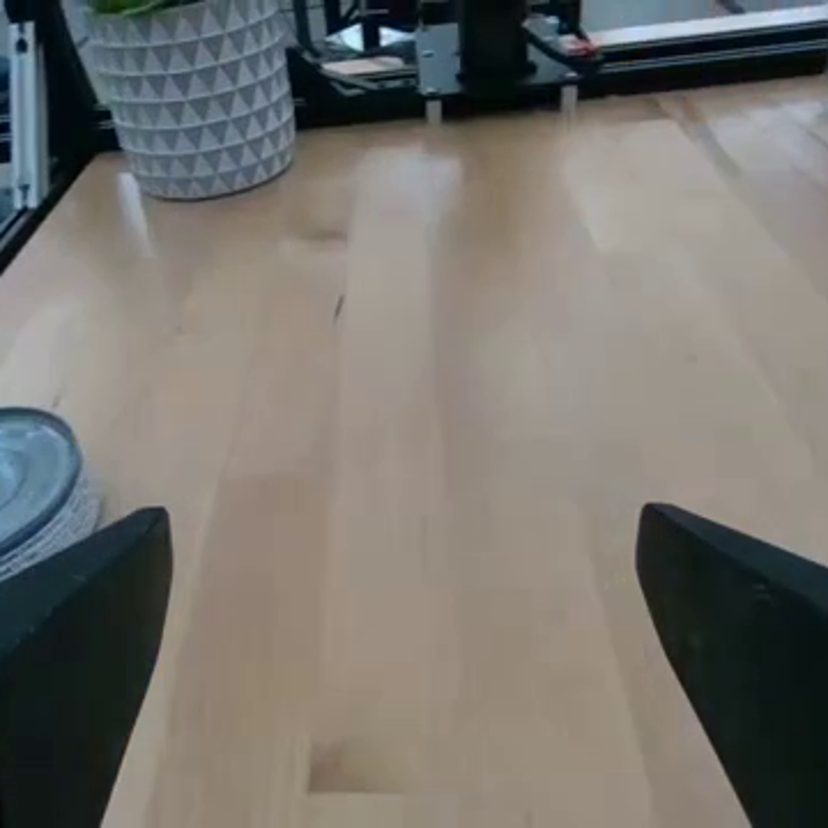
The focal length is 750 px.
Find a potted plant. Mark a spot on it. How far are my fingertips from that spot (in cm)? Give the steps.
Where the fingertips would meet: pixel (416, 535), depth ≈ 10.9 cm
Potted plant: pixel (187, 54), depth ≈ 47.4 cm
Ahead = object depth - fingertip depth = 47.4 - 10.9 = 36.5 cm
Right of the fingertips ≈ -11.0 cm
Down from the fingertips ≈ -24.5 cm
Total distance = sqrt(ahead^2 + right^2 + down^2) = sqrt(36.5^2 + (-11.0)^2 + (-24.5)^2) = 45.3 cm
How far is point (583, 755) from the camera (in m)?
0.209
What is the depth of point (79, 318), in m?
0.430
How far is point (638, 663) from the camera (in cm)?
22.8
